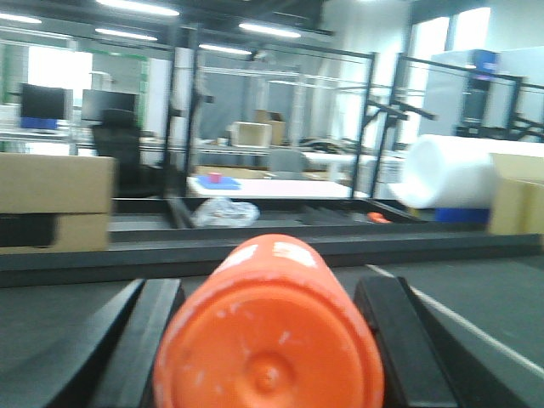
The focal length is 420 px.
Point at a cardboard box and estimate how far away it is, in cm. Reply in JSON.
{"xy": [55, 197], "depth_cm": 89.0}
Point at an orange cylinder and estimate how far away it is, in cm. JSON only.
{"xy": [270, 335], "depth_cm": 8.7}
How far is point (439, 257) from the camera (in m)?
1.324
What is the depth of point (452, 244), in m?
1.341
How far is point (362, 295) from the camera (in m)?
0.101
